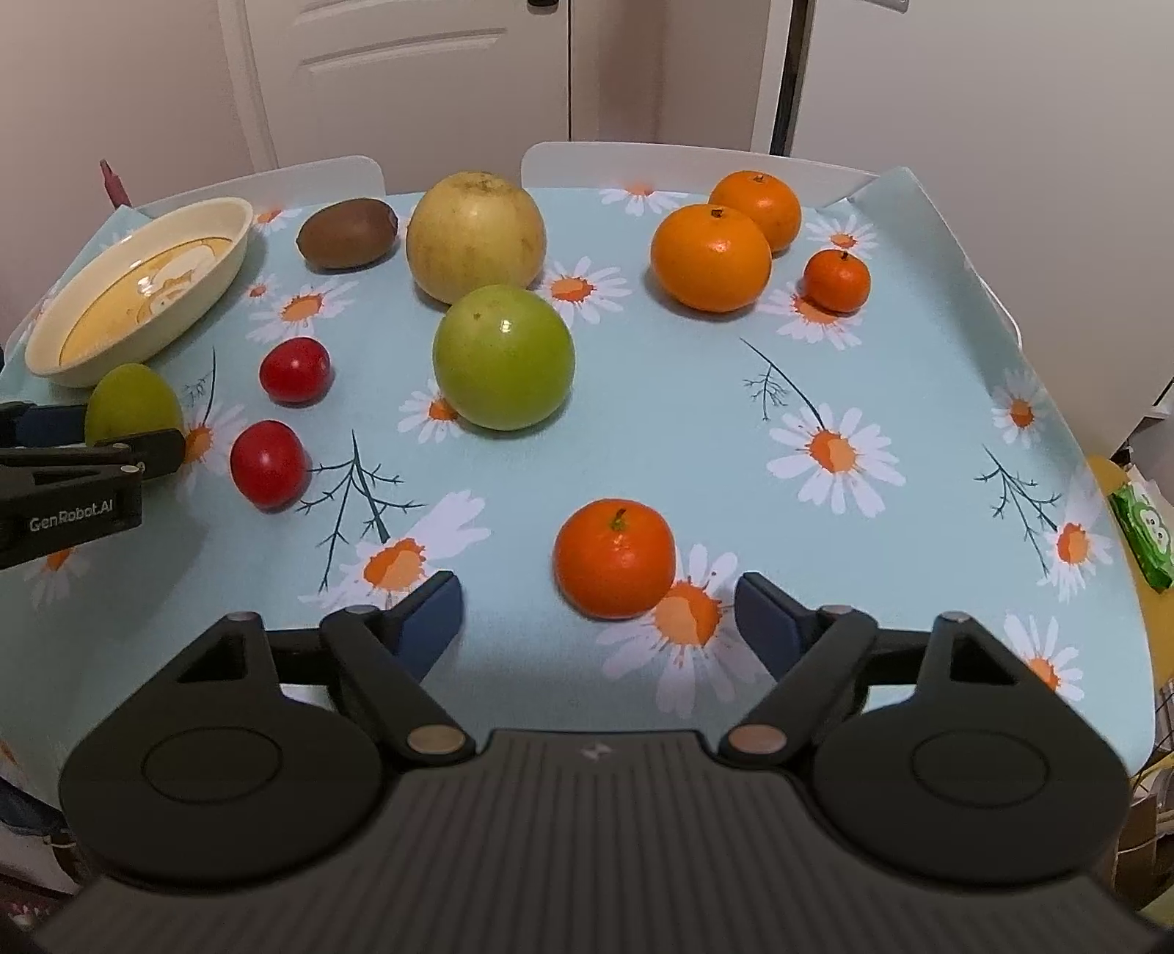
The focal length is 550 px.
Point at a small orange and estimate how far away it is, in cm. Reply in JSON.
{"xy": [613, 551], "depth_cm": 15.1}
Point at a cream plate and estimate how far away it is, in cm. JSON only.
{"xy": [152, 282], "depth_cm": 29.8}
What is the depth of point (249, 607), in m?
0.162
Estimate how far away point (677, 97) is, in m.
0.776
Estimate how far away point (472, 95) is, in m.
1.016
